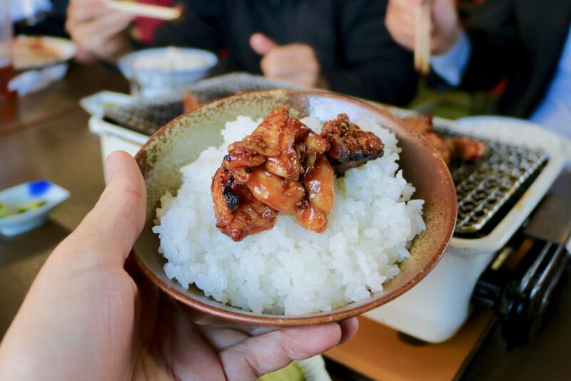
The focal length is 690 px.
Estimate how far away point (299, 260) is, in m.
0.30
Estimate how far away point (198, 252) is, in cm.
30.9
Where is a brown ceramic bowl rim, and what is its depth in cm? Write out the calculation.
Pixel: (310, 317)
Opposite edges: (161, 289), (452, 186)
Size in pixels = √((452 − 161)² + (289 − 186)²) = 309 px
Real size ≈ 12.5 cm
Distance = focal length × real size ÷ size in pixels = 690 × 12.5 ÷ 309 = 27.9 cm
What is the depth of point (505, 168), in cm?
40.8
